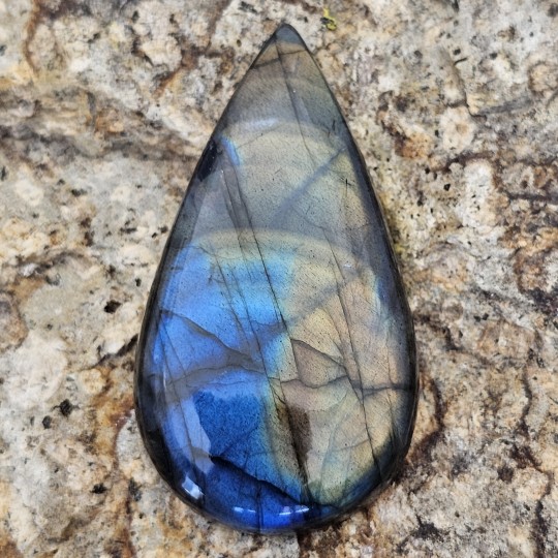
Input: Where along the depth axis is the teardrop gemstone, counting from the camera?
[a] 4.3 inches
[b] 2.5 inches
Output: a
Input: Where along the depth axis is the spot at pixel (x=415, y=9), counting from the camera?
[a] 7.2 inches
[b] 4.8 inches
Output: b
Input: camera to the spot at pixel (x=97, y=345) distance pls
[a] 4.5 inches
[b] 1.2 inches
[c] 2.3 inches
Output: a
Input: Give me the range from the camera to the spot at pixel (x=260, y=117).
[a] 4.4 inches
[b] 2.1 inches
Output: a
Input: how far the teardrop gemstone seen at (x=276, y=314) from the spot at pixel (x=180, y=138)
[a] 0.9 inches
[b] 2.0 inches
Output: a
